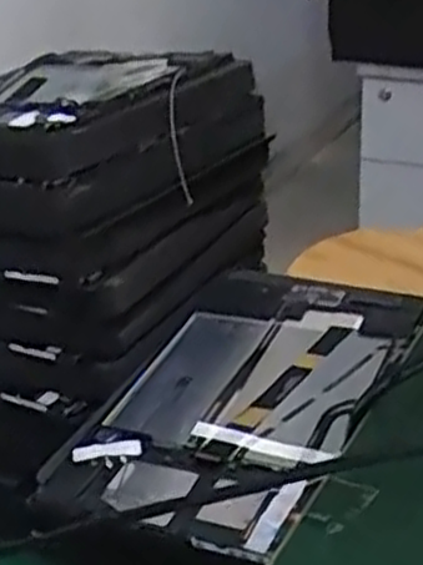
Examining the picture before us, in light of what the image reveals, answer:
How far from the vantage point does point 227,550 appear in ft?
1.341

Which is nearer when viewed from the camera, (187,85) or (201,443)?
(201,443)

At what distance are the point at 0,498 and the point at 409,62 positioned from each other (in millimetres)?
1040

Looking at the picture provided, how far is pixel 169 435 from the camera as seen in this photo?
0.484 metres

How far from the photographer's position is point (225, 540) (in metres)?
0.413

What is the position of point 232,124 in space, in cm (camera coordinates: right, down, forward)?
(1.5, -11.4, 66.4)

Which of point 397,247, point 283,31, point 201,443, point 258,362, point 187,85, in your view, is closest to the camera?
point 201,443

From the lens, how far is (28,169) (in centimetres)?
49.6

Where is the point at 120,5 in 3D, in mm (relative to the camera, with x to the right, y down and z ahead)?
(-177, -535, 1794)

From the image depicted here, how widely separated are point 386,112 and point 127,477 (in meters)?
1.166

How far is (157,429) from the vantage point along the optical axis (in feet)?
1.611

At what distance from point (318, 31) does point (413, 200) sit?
0.345 m

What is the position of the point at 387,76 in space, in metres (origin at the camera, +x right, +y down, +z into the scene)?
(0.277, -0.323, 1.447)

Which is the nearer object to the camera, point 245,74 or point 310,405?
point 310,405

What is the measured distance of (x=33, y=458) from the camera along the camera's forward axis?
0.600 metres

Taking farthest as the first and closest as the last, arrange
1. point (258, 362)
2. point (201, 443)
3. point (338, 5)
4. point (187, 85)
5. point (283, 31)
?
point (283, 31)
point (338, 5)
point (187, 85)
point (258, 362)
point (201, 443)

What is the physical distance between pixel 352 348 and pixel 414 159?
1044 mm

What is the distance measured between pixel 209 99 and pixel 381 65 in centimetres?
89.6

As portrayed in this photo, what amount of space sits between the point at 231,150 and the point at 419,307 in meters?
0.184

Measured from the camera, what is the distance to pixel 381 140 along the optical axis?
1554 millimetres

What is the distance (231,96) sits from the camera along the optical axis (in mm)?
669

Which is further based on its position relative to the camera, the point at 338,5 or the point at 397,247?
the point at 338,5

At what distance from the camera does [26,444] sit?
0.594 m
